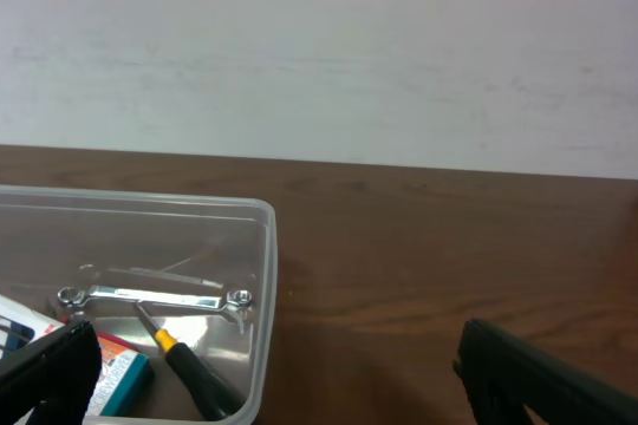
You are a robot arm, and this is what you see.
**distance from camera to the screwdriver at (216, 399)? Round it.**
0.24 metres

**Which way should the end effector shift to line up with the container at (19, 241), left or right?**
Left

**Along the approach direction, how far is the container at (19, 241) past the fingertips? Round it.**
0.21 metres

